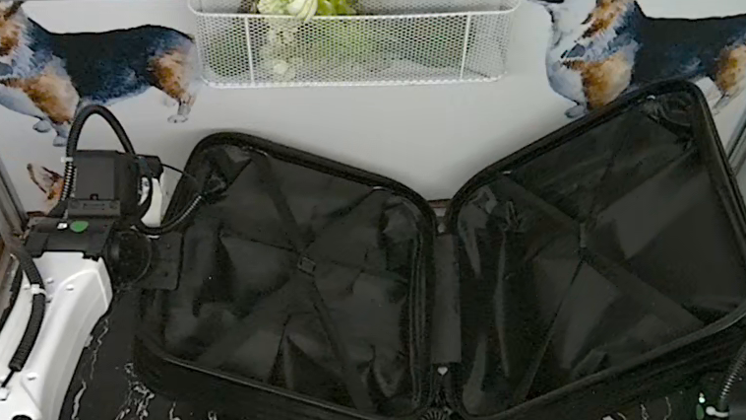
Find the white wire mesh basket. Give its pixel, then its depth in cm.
(247, 35), 87.6 cm
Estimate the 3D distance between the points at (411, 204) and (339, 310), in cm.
20.2
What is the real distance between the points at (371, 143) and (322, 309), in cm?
39.9
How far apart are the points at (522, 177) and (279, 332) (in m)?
0.422
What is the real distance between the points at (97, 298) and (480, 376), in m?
0.504
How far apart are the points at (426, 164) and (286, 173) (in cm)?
25.9
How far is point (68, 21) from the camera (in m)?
1.017
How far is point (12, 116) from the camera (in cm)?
112.4
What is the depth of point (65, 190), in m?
0.705
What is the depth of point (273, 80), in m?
0.928
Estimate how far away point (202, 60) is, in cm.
92.6
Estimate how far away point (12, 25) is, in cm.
100.8
